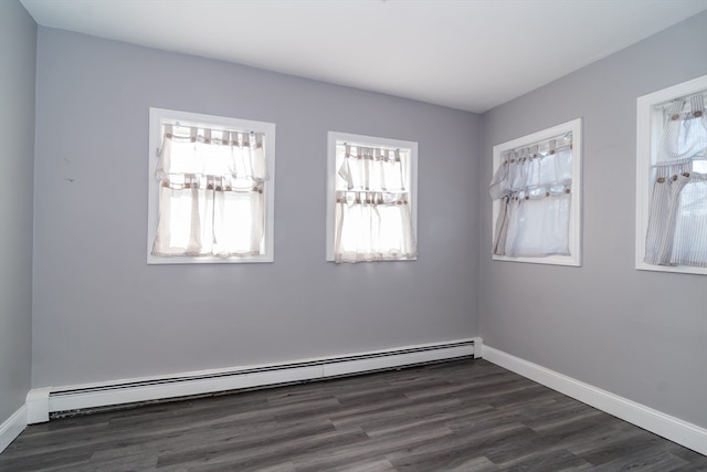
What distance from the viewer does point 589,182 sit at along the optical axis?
2854 millimetres

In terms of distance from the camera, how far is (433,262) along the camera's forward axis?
3734 mm

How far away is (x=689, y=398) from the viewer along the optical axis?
2.21 m

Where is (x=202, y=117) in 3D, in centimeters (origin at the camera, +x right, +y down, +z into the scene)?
(-123, -96, 282)

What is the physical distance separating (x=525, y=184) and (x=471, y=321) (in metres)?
1.60

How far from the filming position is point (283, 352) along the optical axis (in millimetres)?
3080

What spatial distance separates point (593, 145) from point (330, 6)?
2308 millimetres

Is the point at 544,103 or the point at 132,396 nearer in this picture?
the point at 132,396

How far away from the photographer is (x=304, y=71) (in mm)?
3051

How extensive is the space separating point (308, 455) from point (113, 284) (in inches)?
74.0

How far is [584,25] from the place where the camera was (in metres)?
2.37

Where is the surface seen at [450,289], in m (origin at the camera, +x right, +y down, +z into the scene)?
(1.07, 0.59, 3.82)

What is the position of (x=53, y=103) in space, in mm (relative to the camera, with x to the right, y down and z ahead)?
(-2130, -941, 2457)

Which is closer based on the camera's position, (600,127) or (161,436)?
(161,436)

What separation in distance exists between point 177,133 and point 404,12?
194cm

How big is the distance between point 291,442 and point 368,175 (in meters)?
2.32

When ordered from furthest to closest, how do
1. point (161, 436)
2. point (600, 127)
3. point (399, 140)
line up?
point (399, 140), point (600, 127), point (161, 436)

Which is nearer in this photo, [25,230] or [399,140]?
[25,230]

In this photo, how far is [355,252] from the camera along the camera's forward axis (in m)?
3.32

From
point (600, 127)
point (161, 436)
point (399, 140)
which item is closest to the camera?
point (161, 436)

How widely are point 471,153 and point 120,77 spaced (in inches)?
134

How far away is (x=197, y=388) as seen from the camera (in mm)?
2764

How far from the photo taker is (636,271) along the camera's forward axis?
2506mm
